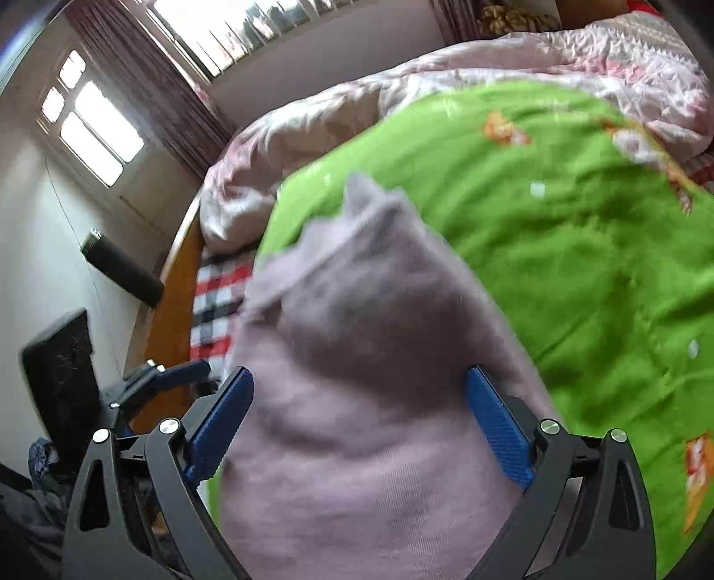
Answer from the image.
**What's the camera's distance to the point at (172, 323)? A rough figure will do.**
The distance from the camera to the point at (172, 323) is 48 cm.

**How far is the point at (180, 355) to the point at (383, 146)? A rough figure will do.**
A straight line from the point at (180, 355) to the point at (383, 146) would be 52 cm long.

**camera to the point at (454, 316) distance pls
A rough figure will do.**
The depth of the point at (454, 316) is 11 cm.

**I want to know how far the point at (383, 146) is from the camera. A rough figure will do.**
The point at (383, 146) has a depth from the camera of 24 cm.

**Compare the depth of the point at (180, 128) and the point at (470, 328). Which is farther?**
Between the point at (180, 128) and the point at (470, 328), the more distant from the lens is the point at (180, 128).

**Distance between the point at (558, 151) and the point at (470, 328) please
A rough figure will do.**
The 3D distance between the point at (558, 151) and the point at (470, 328) comes to 16 cm.

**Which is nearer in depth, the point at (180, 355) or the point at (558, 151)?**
Depth-wise, of the point at (180, 355) and the point at (558, 151), the nearer is the point at (558, 151).

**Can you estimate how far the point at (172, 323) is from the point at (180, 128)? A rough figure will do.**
As the crow flies, the point at (180, 128) to the point at (172, 323) is 155 cm.

